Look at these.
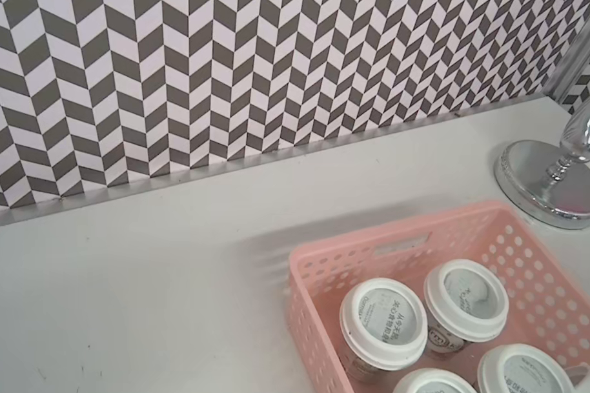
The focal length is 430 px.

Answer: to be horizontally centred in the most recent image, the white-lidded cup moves left.
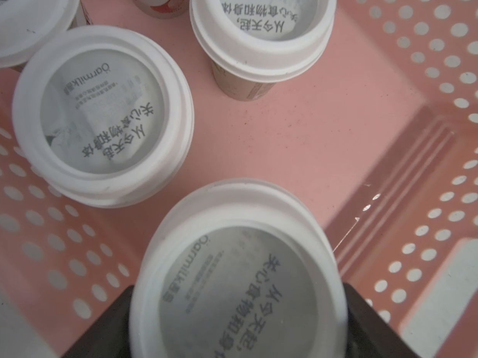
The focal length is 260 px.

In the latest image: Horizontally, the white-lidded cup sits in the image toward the left.
